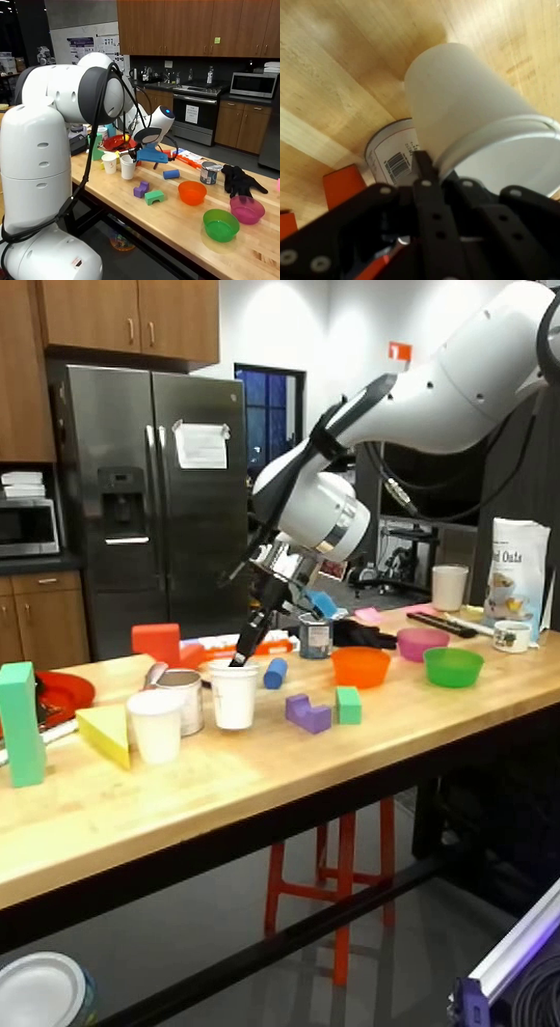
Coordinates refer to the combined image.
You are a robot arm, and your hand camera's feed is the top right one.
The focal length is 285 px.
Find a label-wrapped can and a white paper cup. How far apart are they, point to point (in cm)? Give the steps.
Label-wrapped can: pixel (389, 151), depth ≈ 24.6 cm
White paper cup: pixel (469, 93), depth ≈ 16.1 cm
Difference across the image ≈ 5.6 cm
Depth difference = 24.6 - 16.1 = 8.5 cm
Straight-line distance = sqrt(difference across the image^2 + depth difference^2) = sqrt(5.6^2 + 8.5^2) = 10.2 cm
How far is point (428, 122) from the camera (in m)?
0.170
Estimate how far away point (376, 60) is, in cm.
20.5
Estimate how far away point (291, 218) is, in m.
0.301
